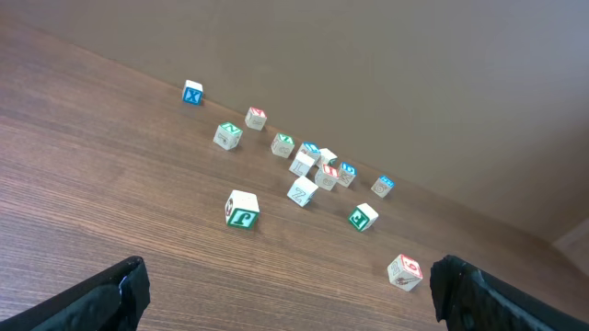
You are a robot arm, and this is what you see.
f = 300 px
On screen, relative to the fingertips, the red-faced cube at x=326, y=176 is higher.
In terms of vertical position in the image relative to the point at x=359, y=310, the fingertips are further up.
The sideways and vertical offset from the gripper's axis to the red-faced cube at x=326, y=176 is 5.0 cm right and 16.5 cm down.
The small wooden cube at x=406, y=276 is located 34.0 cm from the end effector's fingertips.
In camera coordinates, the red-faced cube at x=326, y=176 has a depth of 50.6 cm.
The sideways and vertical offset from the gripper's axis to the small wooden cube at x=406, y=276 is 14.2 cm right and 22.5 cm down.
